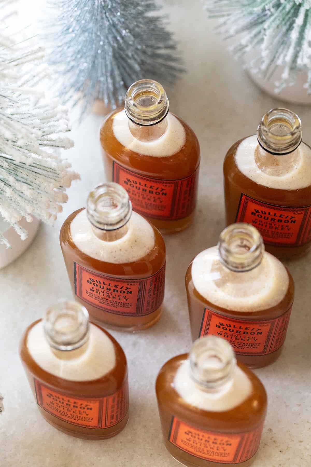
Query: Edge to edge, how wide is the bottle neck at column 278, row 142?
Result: 2.0 centimetres.
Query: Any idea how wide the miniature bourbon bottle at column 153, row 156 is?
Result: 4.8 centimetres.
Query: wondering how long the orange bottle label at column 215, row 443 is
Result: 3.9 centimetres.
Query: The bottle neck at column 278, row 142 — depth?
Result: 42.7 centimetres.
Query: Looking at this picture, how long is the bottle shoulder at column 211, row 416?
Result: 4.8 centimetres.
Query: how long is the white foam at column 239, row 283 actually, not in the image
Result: 4.4 centimetres.
